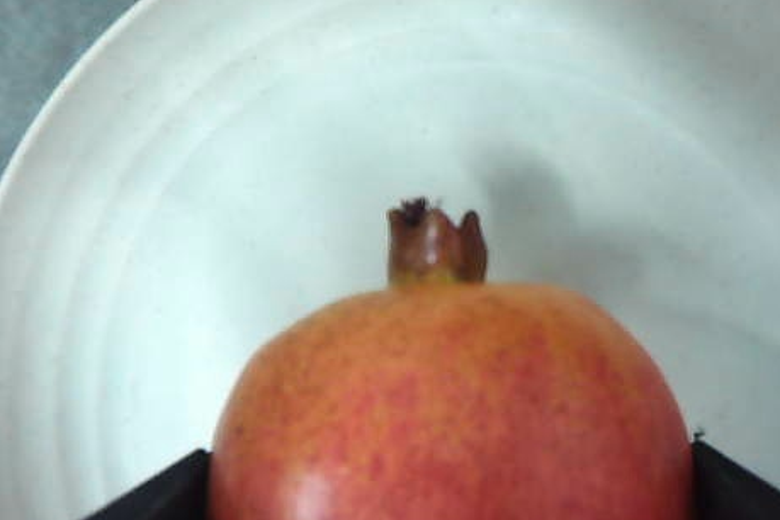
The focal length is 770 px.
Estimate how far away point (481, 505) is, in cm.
8.9
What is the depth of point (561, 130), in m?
0.157
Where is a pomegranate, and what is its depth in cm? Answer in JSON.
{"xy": [451, 495], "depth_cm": 8.9}
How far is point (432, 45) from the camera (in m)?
0.156
